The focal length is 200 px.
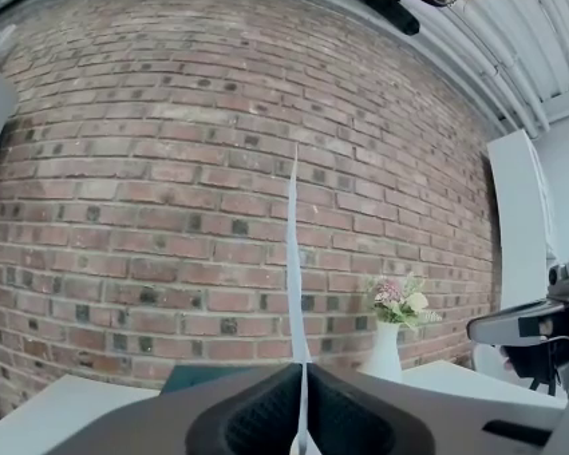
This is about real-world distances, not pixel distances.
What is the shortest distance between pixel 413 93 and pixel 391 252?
88.9 centimetres

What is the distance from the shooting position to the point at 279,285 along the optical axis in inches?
19.42

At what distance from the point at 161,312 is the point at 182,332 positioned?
0.226ft

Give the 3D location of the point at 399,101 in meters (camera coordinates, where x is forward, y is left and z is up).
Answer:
(0.807, -0.512, 0.609)

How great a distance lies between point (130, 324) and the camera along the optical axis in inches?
15.03

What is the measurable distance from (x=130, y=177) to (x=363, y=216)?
0.656m

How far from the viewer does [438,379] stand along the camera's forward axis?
42.9cm

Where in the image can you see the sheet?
(292, 275)

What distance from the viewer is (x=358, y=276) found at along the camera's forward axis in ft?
1.845

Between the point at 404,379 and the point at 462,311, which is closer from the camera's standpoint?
the point at 404,379

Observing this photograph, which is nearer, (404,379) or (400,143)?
(404,379)

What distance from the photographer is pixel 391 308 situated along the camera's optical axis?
37.4cm

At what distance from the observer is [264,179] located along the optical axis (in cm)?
54.1

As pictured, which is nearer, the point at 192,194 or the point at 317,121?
the point at 192,194

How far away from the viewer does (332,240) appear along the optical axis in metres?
0.561

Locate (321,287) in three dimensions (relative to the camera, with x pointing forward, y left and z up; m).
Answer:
(0.525, -0.102, -0.161)

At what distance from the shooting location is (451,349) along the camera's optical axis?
25.06 inches

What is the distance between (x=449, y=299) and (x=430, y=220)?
35.9 cm
